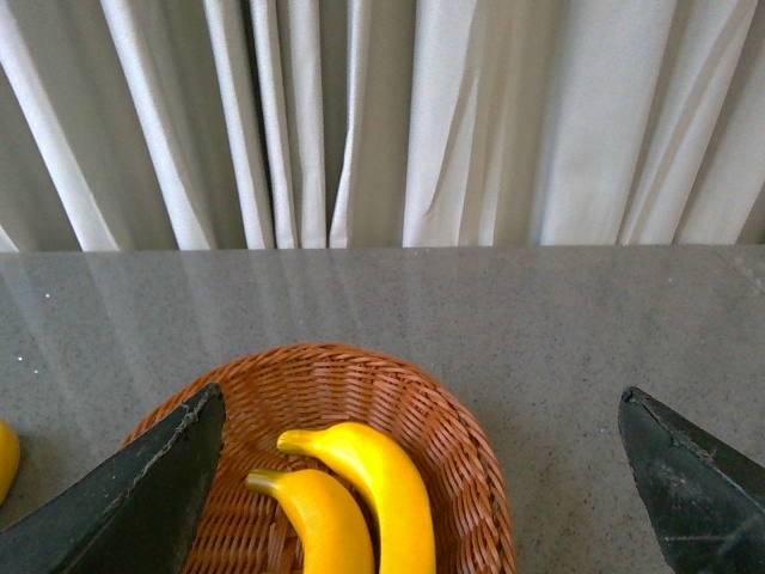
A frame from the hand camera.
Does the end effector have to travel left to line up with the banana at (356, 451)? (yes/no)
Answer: Yes.
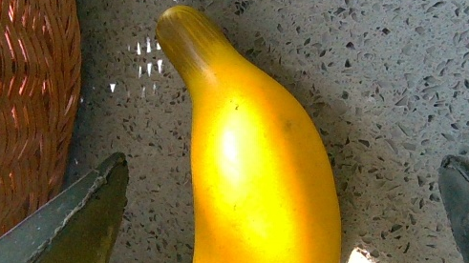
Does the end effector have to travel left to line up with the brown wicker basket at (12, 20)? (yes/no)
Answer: Yes.
